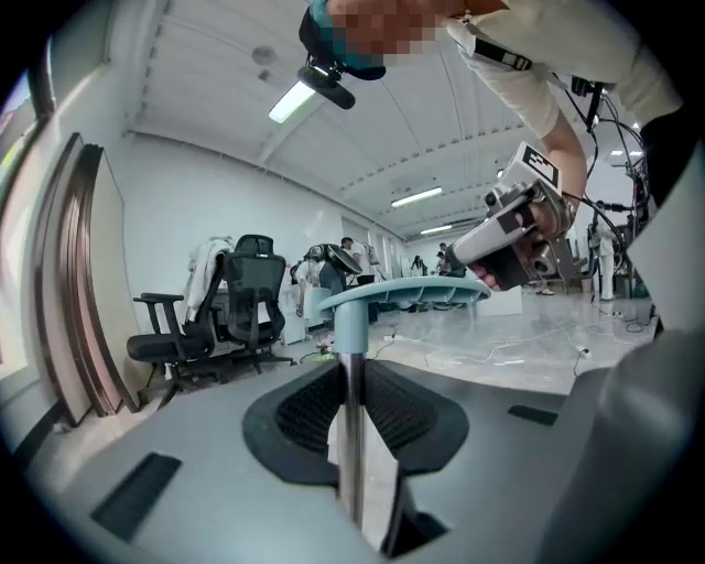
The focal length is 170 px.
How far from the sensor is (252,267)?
1332mm

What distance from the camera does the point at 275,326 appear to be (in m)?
1.399

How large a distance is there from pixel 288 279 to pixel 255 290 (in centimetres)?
107.8

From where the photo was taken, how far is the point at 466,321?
177.8cm

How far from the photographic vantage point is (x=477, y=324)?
1586mm

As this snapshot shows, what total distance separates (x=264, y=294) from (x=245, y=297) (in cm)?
18.7

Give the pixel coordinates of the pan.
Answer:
(410, 291)

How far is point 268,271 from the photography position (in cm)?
144.7

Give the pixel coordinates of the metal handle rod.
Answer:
(350, 441)

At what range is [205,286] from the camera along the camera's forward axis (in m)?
1.088

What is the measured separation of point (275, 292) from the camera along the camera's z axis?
1.528m

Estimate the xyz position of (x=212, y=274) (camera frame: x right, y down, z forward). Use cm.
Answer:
(-112.5, -3.4, 112.7)

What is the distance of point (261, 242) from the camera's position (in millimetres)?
1374

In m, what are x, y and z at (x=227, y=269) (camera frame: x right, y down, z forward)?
(-0.988, -0.078, 1.161)
